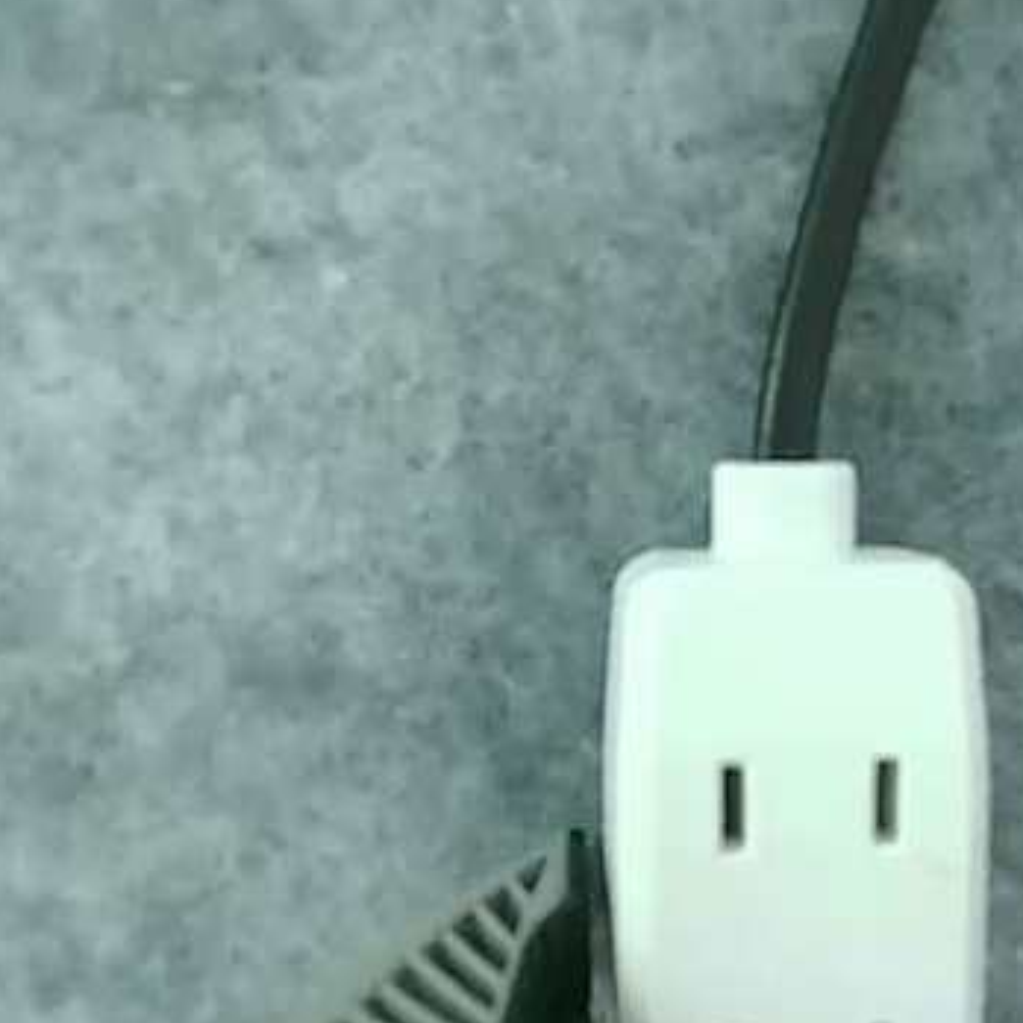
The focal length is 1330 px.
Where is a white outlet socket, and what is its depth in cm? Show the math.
Pixel: (798, 845)
Endpoints: (604, 820), (989, 820)
Span in the image = 989 − 604 = 385 px
Physical span ≈ 2.9 cm
Distance from the camera = focal length × physical span / span in the image = 1330 × 2.9 / 385 = 10.0 cm
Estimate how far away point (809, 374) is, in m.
0.104
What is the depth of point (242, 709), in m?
0.114
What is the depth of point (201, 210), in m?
0.104
